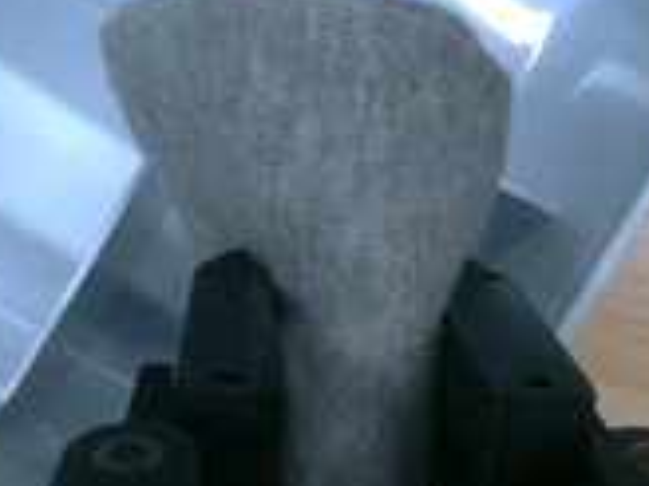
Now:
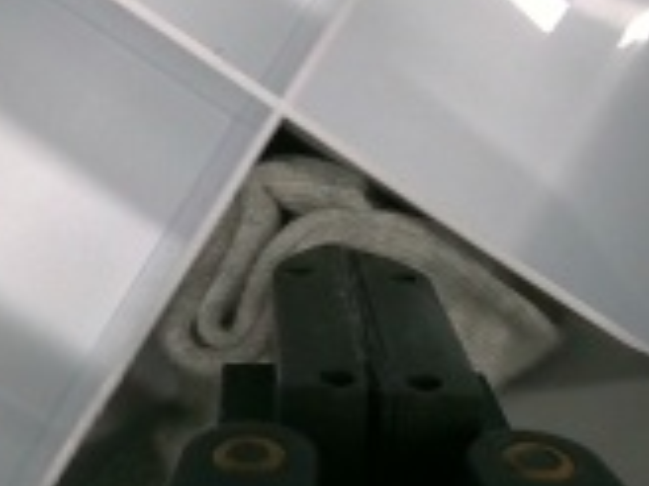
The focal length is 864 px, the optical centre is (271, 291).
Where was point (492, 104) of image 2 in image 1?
hidden
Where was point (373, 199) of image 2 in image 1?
hidden
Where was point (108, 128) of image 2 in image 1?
hidden
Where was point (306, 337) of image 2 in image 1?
on the gripper
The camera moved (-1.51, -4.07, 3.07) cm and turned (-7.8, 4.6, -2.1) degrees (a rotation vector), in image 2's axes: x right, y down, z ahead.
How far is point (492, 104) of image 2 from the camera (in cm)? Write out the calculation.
Same point in image 1: hidden, so can't triangulate
Depth: about 15.4 cm
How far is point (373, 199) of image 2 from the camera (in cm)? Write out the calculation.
Same point in image 1: hidden, so can't triangulate
Depth: about 14.0 cm
